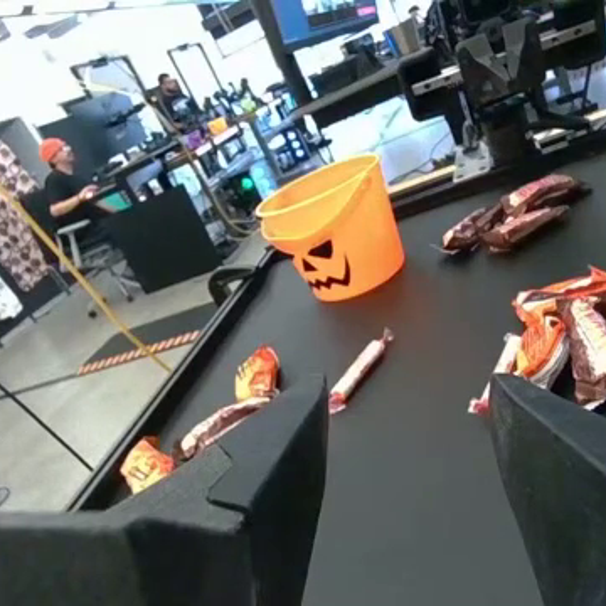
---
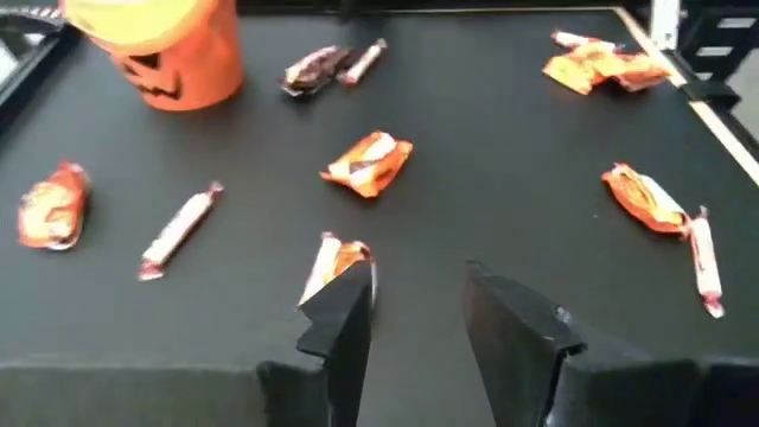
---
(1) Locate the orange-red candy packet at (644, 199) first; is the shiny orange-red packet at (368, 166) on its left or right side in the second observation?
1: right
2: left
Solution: 2
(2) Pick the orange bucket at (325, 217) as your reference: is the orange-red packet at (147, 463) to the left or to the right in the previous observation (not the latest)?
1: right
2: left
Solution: 2
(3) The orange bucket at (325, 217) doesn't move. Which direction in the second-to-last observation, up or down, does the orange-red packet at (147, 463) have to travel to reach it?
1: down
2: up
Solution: 2
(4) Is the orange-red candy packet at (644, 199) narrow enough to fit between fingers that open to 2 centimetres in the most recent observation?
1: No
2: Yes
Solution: 1
